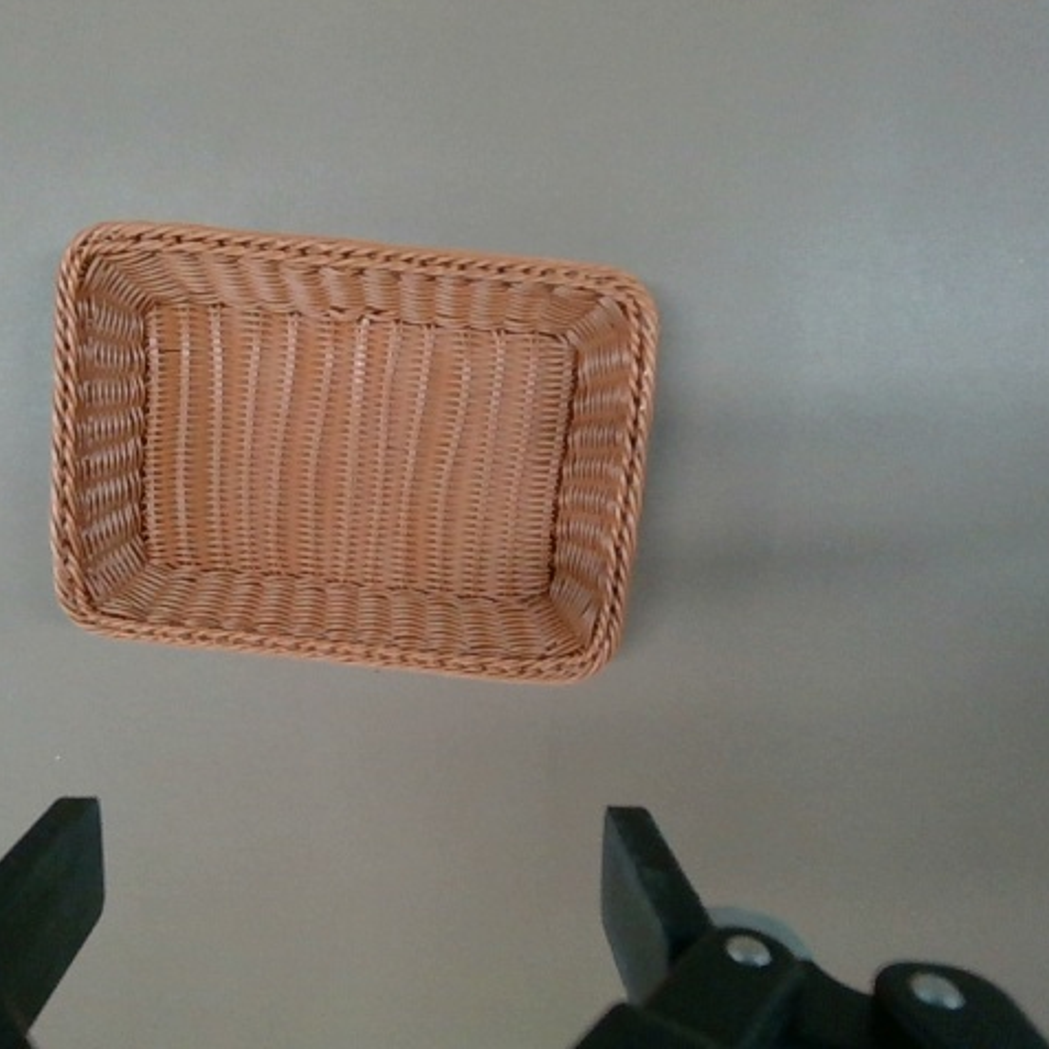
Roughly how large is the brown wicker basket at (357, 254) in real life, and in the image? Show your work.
True size ≈ 34.5 cm
Edge pixels: (54, 422), (643, 482)
Size in the image = sqrt((643 - 54)^2 + (482 - 422)^2) = 592 px
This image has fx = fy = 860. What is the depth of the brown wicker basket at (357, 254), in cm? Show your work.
Depth = focal length * true size / size in the image = 860 * 34.5 / 592 = 50.1 cm
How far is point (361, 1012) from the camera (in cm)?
62.5
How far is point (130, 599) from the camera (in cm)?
53.9
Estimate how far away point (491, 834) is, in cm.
60.0
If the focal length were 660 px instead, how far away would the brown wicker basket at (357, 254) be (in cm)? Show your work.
Depth = focal length * true size / size in the image = 660 * 34.5 / 592 = 38.5 cm
